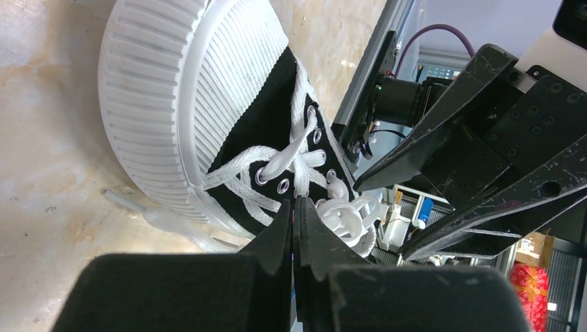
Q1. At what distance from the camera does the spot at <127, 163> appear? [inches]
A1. 4.4 in

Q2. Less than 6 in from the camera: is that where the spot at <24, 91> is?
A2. yes

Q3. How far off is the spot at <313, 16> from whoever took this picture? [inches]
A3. 9.2 in

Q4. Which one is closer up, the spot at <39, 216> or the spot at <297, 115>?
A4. the spot at <39, 216>

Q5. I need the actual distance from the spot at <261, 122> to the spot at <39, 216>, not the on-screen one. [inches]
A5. 3.5 in

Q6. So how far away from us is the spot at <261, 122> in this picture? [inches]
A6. 5.3 in

